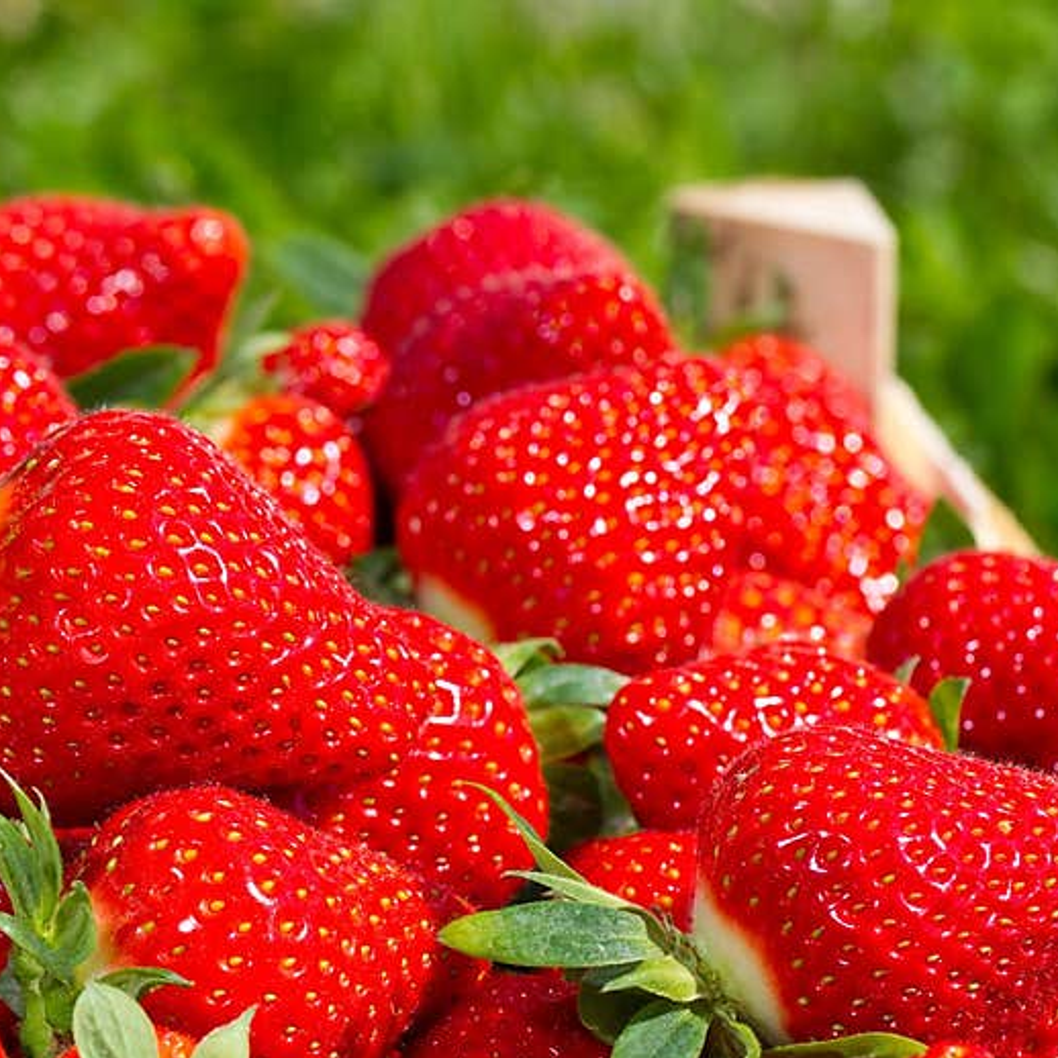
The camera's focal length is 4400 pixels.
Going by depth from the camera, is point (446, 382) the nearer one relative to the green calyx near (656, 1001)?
No.
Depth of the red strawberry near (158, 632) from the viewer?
432mm.
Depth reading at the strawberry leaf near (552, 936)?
428mm.
